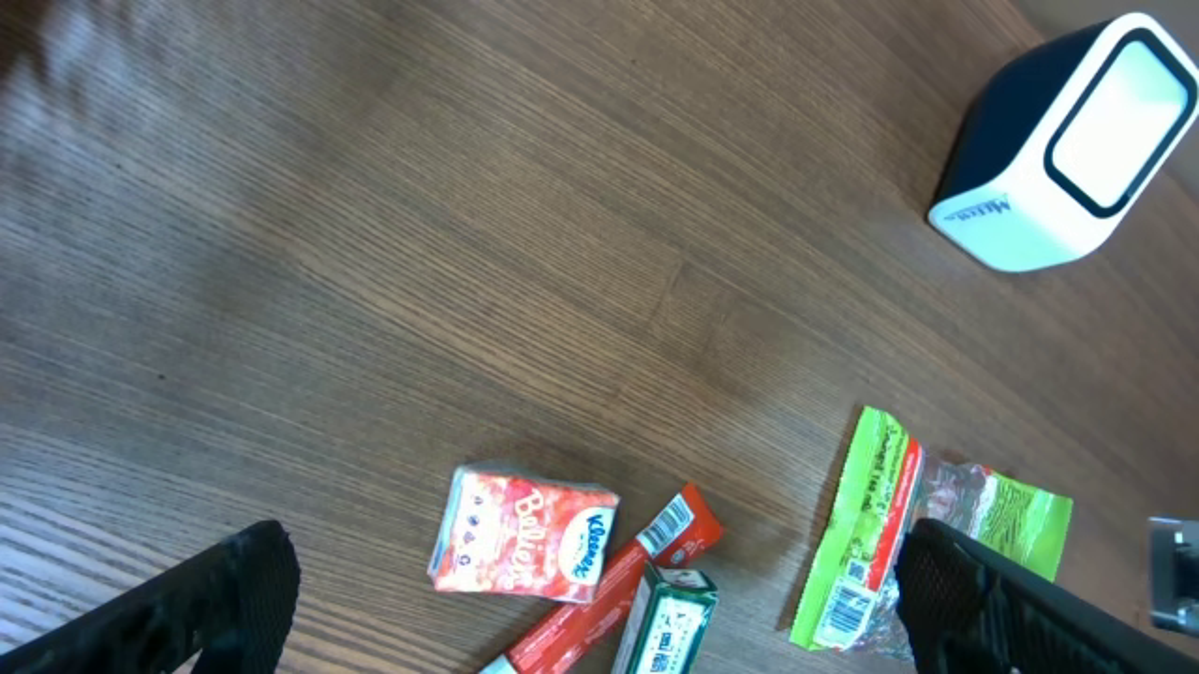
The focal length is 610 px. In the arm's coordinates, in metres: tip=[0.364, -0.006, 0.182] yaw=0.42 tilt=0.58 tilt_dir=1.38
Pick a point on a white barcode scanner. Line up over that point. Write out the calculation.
White barcode scanner: pixel (1080, 118)
Where the gripper would land: (445, 414)
Offset right in the image ≈ 0.321 m
Offset up in the image ≈ 0.157 m
Image right, in the arm's axes = (cos(yaw), sin(yaw)) = (cos(0.42), sin(0.42)) = (0.913, 0.408)
Image up, in the arm's axes = (-sin(yaw), cos(yaw)) = (-0.408, 0.913)
Move = offset right × image right + offset up × image up = 0.321 × (0.913, 0.408) + 0.157 × (-0.408, 0.913) = (0.229, 0.274) m
Goal = tip + move = (0.364, -0.006) + (0.229, 0.274) = (0.593, 0.268) m
Distance to move = √(0.229² + 0.274²) = 0.357 m
Lined up before moving (within 0.02 m)? 0.357 ≥ 0.02, so no
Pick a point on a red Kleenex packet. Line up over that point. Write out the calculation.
Red Kleenex packet: pixel (527, 525)
Where the gripper would land: (445, 414)
Offset right in the image ≈ 0.031 m
Offset up in the image ≈ -0.045 m
Image right, in the arm's axes = (cos(yaw), sin(yaw)) = (cos(0.42), sin(0.42)) = (0.913, 0.408)
Image up, in the arm's axes = (-sin(yaw), cos(yaw)) = (-0.408, 0.913)
Move = offset right × image right + offset up × image up = 0.031 × (0.913, 0.408) + (-0.045) × (-0.408, 0.913) = (0.047, -0.028) m
Goal = tip + move = (0.364, -0.006) + (0.047, -0.028) = (0.411, -0.034) m
Distance to move = √(0.047² + (-0.028)²) = 0.055 m
Lined up before moving (within 0.02 m)? 0.055 ≥ 0.02, so no
